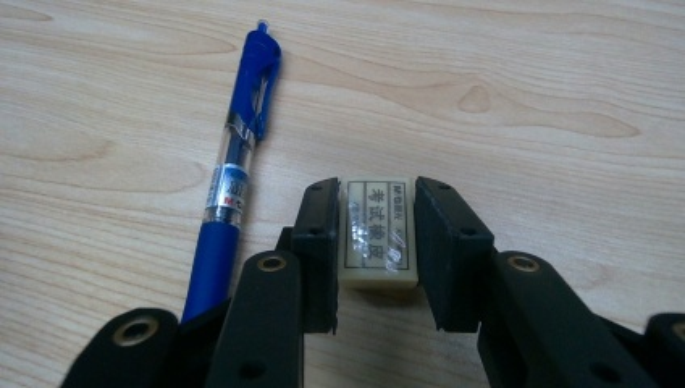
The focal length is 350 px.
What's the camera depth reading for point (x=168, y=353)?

About 2.2 inches.

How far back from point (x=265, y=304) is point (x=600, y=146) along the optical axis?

About 2.6 inches.

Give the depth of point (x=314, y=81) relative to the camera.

About 5.7 inches.

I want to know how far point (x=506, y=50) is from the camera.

About 5.8 inches.

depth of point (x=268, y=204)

About 4.7 inches.

